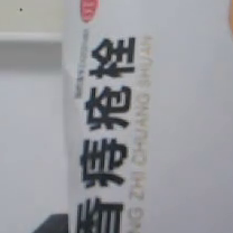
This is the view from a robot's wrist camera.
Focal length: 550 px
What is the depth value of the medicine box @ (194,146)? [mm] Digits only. 110
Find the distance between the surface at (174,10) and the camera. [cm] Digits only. 11.9
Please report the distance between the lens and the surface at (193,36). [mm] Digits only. 116
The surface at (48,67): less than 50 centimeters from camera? Yes.
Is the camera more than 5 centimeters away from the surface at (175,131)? Yes.
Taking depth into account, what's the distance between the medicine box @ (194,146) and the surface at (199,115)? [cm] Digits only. 0.6
